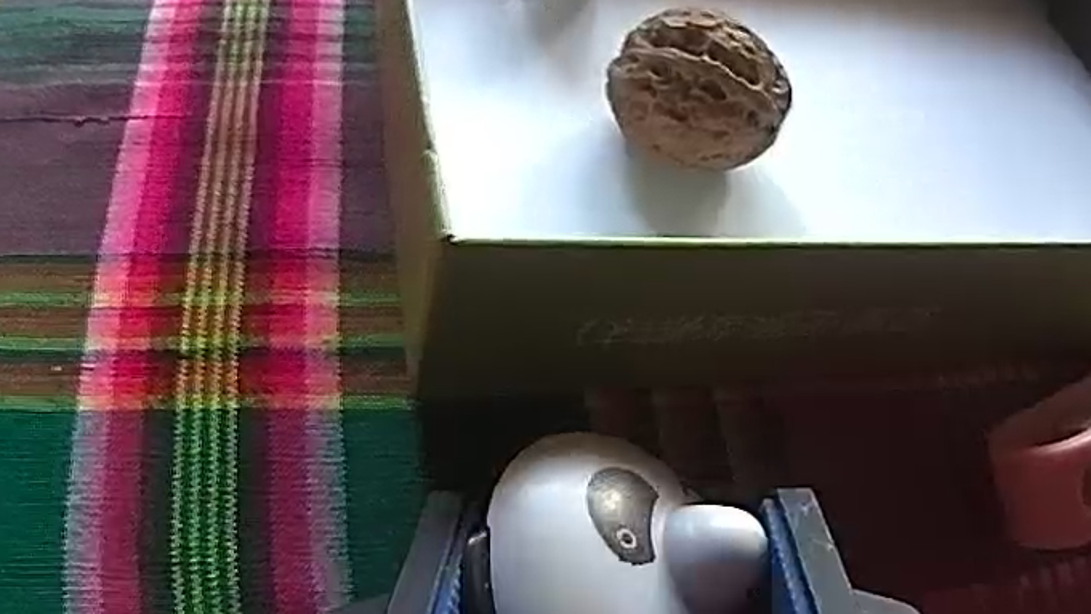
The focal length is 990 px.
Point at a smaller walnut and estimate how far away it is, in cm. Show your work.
Position in the image: (694, 77)
Endpoints: (614, 58), (782, 121)
Size in pixels = √((782 − 614)² + (121 − 58)²) = 179 px
Real size ≈ 3.0 cm
Distance from the camera = focal length × real size / size in pixels = 990 × 3.0 / 179 = 16.6 cm
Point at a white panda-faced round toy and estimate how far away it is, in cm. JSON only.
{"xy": [622, 584], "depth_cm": 10.3}
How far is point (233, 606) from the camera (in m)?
0.114
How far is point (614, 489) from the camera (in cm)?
11.0
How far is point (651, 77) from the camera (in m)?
0.162
